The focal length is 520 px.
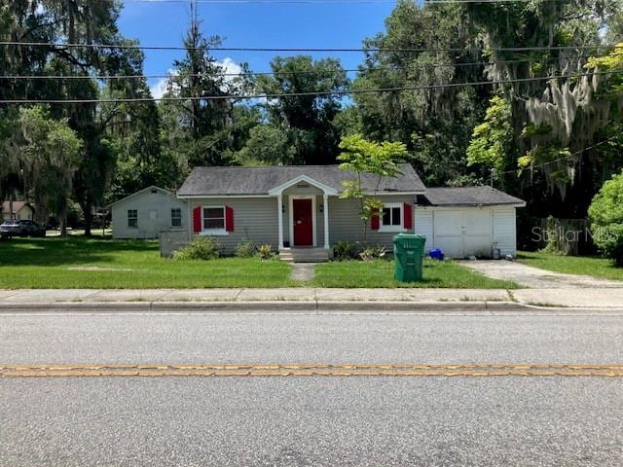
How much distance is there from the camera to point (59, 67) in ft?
102

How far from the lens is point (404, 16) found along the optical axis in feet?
106

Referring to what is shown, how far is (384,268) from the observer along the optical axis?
1606cm

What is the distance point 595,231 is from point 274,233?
39.3 feet

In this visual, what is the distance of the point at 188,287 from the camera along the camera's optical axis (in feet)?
39.1

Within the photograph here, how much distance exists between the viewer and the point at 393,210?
21.6 metres

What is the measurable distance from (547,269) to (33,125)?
70.2 feet

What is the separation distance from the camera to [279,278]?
44.1 ft

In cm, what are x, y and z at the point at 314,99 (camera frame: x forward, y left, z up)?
(3925, -26, 1017)

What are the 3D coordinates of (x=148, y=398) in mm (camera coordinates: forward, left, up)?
(4672, 1475, -1492)

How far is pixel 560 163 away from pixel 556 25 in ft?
21.3

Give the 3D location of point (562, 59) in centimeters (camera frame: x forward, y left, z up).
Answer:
(2317, -1124, 779)

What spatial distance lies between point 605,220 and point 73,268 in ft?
56.3

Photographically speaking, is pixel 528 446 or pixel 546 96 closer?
pixel 528 446

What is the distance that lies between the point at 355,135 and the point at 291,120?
2030 centimetres

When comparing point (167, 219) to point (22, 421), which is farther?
point (167, 219)

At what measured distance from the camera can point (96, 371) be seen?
549cm

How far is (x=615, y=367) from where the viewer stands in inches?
220

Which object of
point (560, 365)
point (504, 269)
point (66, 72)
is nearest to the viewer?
point (560, 365)

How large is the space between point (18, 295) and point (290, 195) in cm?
1200

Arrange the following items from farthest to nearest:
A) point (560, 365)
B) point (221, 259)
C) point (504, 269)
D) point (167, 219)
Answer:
1. point (167, 219)
2. point (221, 259)
3. point (504, 269)
4. point (560, 365)

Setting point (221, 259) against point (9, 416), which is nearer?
point (9, 416)

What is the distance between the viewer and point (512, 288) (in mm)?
11797
